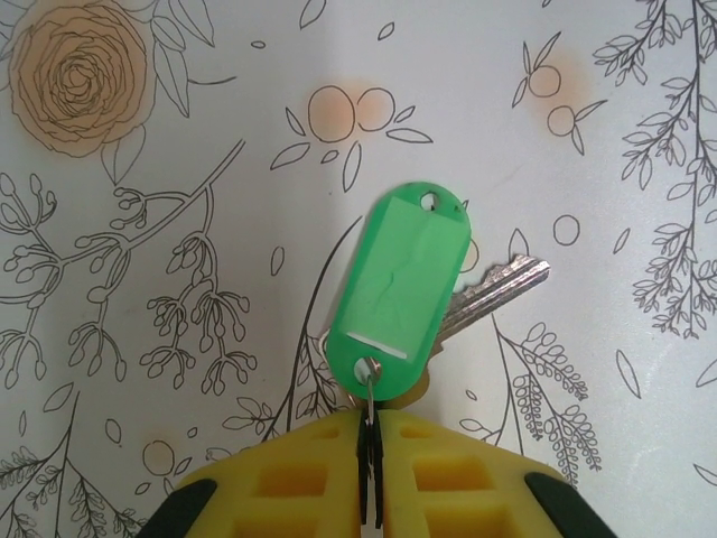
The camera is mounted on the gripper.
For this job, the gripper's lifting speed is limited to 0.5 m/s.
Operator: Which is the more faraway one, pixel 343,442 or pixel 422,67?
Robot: Pixel 422,67.
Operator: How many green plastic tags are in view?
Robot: One green tag
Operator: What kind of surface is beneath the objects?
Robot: It is a white surface printed with dark line drawings of flowers, leaves and branches, with some orange patches.
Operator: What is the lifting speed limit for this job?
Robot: 0.5 m/s
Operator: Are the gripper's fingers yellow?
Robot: Yes, the gripper's fingers are yellow.
